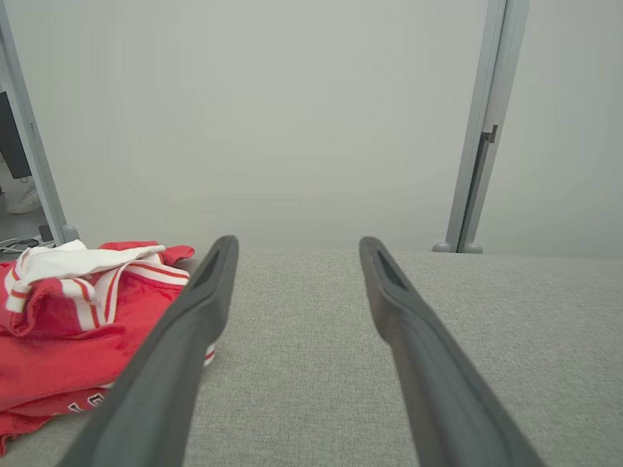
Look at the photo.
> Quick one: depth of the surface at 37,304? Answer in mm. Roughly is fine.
about 207 millimeters
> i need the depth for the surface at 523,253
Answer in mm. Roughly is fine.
about 728 millimeters
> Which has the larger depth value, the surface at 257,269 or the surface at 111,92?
the surface at 111,92
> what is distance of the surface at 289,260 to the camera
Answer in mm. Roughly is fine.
about 428 millimeters
